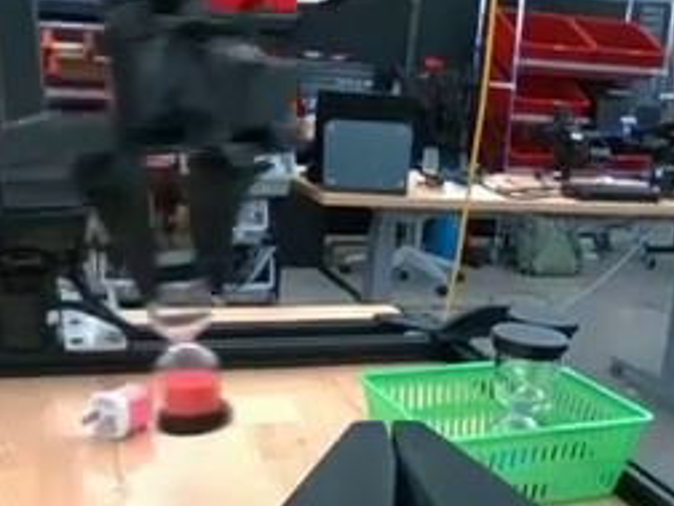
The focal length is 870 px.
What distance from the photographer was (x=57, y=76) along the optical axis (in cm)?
218.2

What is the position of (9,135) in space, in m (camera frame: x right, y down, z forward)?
(-0.160, -0.057, 0.419)

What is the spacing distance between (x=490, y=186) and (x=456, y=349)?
2002 millimetres

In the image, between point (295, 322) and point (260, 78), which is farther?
point (295, 322)

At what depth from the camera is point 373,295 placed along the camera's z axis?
9.445ft

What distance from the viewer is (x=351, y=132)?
7.684 feet

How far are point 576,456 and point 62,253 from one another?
0.40 m

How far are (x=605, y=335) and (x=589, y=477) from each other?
131.14 inches

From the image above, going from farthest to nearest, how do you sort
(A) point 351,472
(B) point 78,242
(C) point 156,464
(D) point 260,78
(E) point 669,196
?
(E) point 669,196 → (B) point 78,242 → (C) point 156,464 → (D) point 260,78 → (A) point 351,472

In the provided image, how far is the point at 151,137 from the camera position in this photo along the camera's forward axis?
449mm

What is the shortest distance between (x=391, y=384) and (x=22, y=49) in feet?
1.21

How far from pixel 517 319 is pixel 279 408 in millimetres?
194

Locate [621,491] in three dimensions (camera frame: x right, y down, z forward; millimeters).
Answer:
(177, 149, 539)

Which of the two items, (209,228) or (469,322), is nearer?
(209,228)

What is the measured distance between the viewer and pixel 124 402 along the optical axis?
57.6cm

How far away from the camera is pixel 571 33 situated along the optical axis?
4741 mm

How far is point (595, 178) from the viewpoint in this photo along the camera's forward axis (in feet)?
9.46

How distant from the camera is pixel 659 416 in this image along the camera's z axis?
2.98 meters

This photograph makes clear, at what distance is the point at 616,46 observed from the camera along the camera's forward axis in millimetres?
4788

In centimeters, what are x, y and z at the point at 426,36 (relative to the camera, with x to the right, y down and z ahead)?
(48.4, -118.0, 485.5)

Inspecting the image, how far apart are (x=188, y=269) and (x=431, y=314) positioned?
0.41 metres

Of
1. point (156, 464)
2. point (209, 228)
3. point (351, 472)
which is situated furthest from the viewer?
point (156, 464)

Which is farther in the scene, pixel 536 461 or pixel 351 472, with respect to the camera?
pixel 536 461
